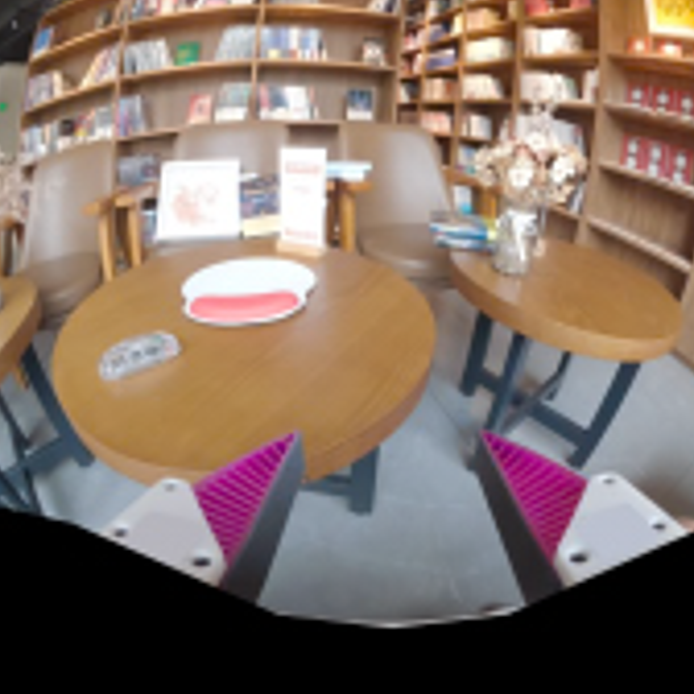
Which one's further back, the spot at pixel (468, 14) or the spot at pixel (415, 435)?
The spot at pixel (468, 14)

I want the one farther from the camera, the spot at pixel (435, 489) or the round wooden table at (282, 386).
The spot at pixel (435, 489)

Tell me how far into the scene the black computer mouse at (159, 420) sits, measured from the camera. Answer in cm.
This photo doesn't show any black computer mouse.

